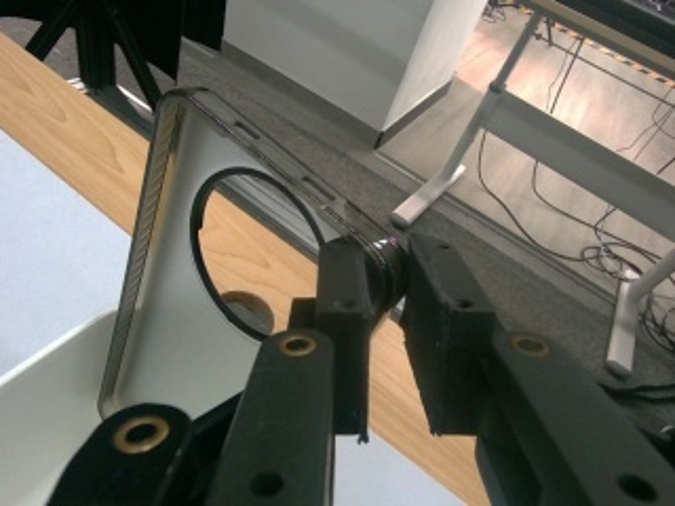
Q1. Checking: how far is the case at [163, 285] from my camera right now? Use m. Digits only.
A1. 0.16

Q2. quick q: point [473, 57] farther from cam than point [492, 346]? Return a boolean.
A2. true

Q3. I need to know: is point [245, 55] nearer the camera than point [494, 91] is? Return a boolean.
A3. false

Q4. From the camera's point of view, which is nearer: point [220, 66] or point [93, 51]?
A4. point [93, 51]

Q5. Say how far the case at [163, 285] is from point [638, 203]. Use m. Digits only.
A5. 1.58

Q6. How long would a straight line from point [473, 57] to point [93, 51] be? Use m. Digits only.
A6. 2.13

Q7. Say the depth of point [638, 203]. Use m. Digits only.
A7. 1.38

